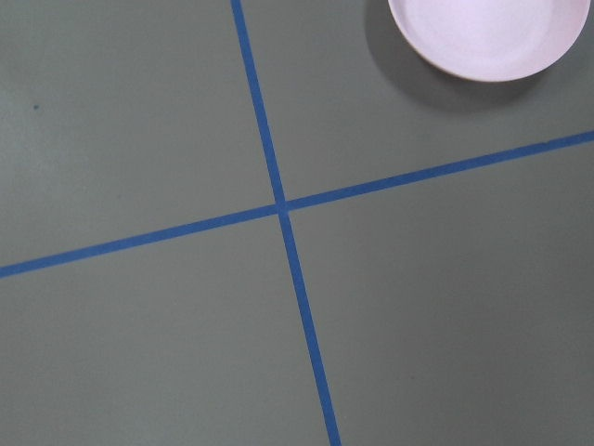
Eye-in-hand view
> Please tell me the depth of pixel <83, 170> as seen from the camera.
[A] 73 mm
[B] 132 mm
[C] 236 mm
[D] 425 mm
D
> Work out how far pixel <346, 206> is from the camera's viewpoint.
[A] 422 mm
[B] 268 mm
A
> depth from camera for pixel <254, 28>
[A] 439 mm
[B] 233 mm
A
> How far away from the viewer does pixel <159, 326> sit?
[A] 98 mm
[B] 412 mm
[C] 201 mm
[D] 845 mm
B
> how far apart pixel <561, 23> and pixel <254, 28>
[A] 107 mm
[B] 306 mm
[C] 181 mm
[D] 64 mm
B
